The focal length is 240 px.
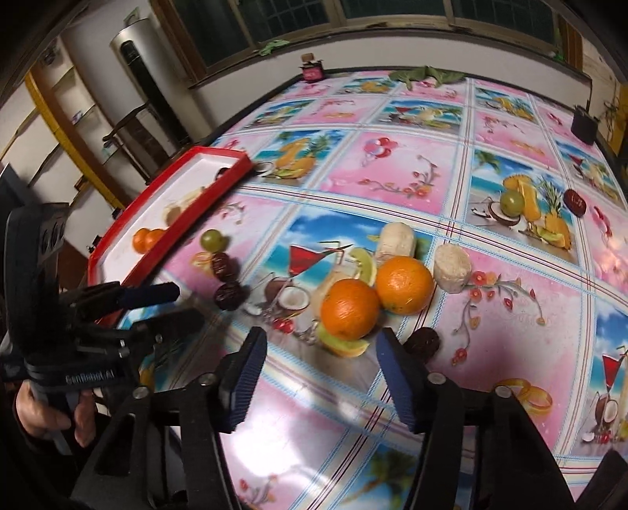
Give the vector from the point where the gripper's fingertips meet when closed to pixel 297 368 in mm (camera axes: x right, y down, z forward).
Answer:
(-16, 29, 21)

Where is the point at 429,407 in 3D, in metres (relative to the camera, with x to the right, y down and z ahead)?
(0.036, 0.045, 0.064)

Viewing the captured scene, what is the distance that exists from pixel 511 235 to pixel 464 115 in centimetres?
24.0

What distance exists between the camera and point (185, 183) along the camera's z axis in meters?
0.350

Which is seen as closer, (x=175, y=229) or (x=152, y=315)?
(x=152, y=315)

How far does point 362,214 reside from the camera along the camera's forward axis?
206 millimetres

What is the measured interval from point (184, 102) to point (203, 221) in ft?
6.440

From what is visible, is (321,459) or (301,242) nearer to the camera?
(321,459)

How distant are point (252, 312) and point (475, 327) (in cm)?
16.4

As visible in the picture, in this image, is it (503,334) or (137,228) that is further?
(137,228)

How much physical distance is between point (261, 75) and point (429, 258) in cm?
175.9

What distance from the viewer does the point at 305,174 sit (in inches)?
10.32

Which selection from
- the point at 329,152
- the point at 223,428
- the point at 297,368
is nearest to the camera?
the point at 223,428

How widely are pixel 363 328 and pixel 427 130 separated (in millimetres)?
273

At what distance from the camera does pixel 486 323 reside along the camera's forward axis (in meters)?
0.131

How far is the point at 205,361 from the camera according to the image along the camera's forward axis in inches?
6.66

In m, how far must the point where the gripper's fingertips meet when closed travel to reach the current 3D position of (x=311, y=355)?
0.032

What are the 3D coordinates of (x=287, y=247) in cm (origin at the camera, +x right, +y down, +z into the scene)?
(-2.8, -2.0, 21.0)

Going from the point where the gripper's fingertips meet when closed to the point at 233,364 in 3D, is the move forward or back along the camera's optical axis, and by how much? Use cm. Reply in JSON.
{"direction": "back", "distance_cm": 4.4}

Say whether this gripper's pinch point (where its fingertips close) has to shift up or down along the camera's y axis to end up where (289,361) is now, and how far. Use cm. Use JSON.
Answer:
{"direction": "down", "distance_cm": 2.6}

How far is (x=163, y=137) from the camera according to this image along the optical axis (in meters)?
1.406

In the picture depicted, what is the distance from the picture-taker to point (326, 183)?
0.243 meters

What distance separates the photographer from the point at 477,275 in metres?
0.149

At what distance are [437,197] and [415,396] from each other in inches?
7.19

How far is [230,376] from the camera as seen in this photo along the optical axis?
78 millimetres

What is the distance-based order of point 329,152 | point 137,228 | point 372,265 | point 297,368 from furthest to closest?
1. point 137,228
2. point 329,152
3. point 372,265
4. point 297,368

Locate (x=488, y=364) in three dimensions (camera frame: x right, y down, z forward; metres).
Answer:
(0.106, 0.060, 0.116)
